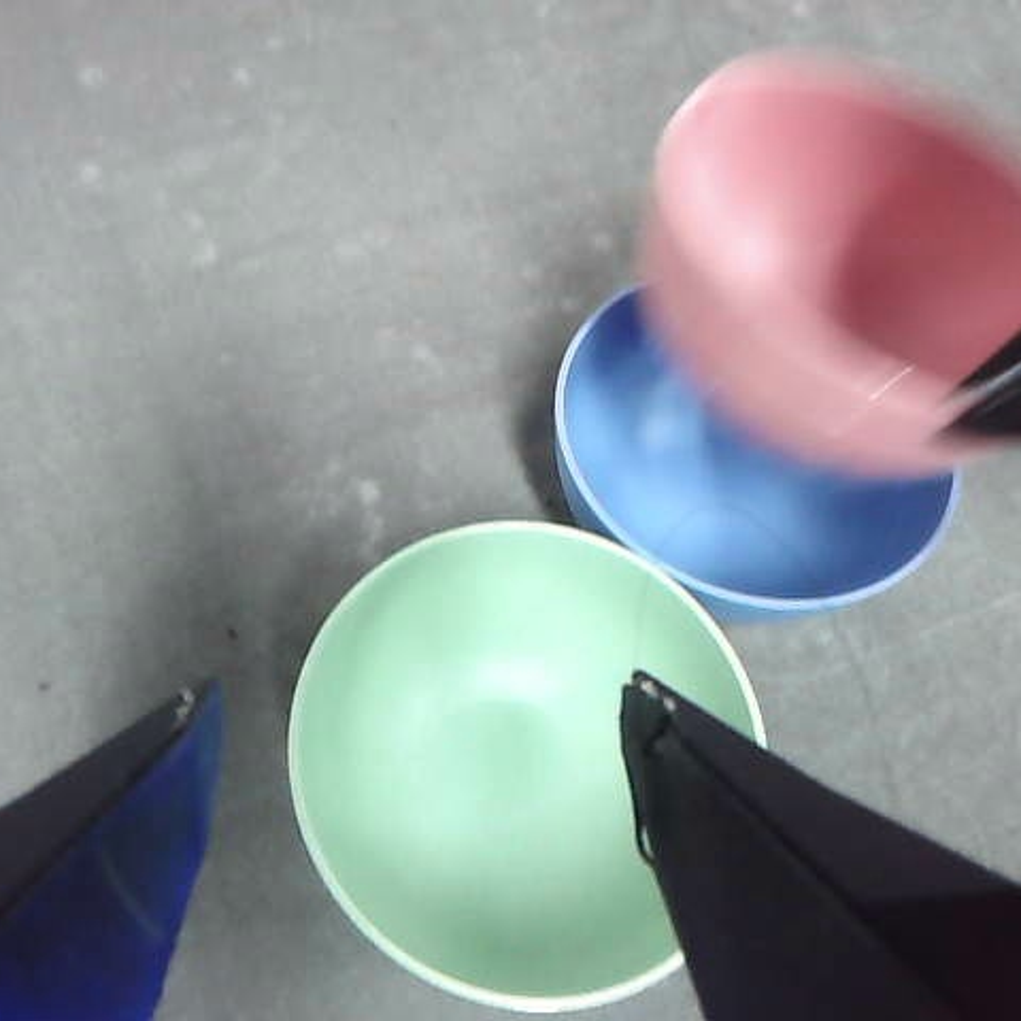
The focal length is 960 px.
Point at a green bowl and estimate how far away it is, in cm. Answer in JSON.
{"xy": [458, 781], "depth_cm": 35.7}
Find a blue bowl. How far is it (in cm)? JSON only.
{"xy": [771, 537], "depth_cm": 40.8}
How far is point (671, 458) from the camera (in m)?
0.431
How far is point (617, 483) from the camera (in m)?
0.415
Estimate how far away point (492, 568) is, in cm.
34.9
